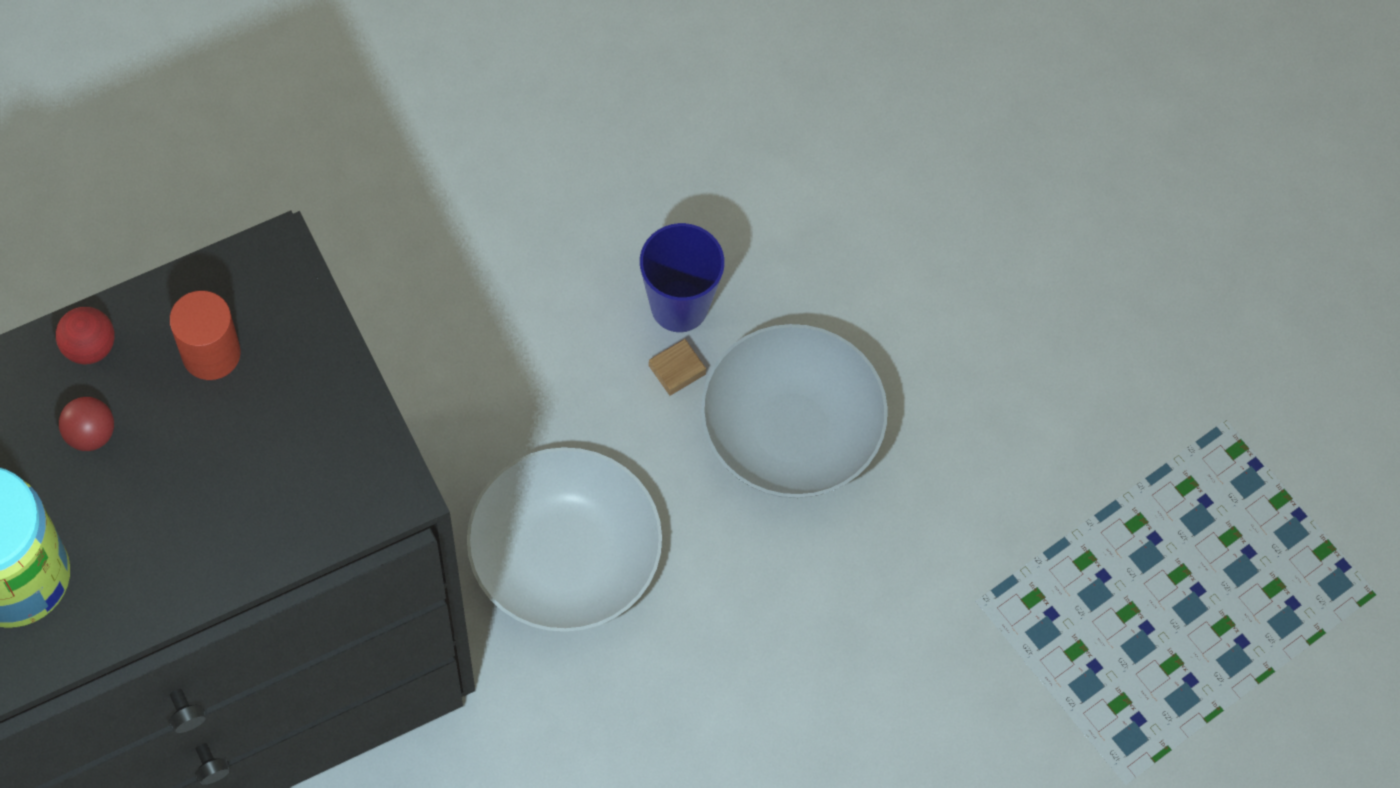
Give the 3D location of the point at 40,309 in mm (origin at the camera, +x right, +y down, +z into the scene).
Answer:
(-609, -78, 2729)

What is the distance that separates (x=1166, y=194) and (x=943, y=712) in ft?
1.84

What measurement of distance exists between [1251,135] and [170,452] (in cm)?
116.2

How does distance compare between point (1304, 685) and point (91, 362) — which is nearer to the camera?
point (91, 362)

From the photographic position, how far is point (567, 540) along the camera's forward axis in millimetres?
2654

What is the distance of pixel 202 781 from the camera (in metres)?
2.33

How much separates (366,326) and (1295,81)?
924 mm

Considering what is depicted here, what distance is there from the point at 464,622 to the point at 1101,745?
0.59 metres

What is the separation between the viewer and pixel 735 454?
2.68 metres

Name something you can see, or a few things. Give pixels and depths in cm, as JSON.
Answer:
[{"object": "cylinder", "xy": [205, 335], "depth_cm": 215.4}]

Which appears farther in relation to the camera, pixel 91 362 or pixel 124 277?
pixel 124 277

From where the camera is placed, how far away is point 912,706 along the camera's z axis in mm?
2609

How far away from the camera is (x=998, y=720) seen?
2.61 metres

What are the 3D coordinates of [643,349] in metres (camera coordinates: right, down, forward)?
(-0.052, -0.041, 2.731)

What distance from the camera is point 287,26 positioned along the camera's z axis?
284.9 centimetres

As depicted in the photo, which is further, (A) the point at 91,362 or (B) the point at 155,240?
(B) the point at 155,240

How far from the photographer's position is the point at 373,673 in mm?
2385

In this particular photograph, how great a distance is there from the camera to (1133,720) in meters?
2.61
